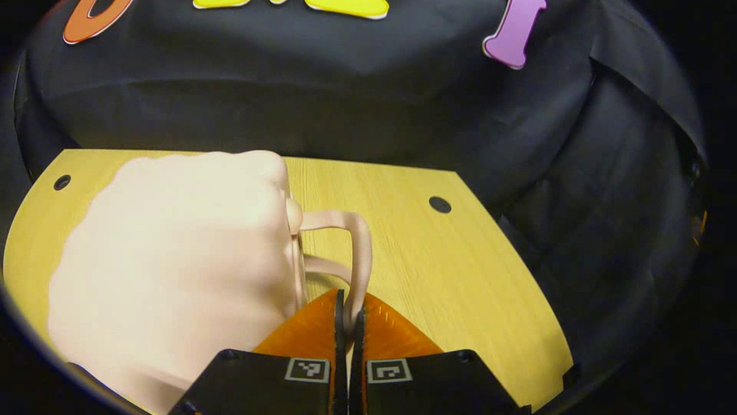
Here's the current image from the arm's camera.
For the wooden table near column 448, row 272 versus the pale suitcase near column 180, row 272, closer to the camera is the pale suitcase.
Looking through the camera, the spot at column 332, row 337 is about 9.3 cm away.
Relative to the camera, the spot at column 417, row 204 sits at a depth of 45.4 cm.
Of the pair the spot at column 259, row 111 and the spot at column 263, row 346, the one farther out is the spot at column 259, row 111.
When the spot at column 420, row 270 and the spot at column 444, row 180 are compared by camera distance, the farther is the spot at column 444, row 180.
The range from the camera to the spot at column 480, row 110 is 46.5 cm.
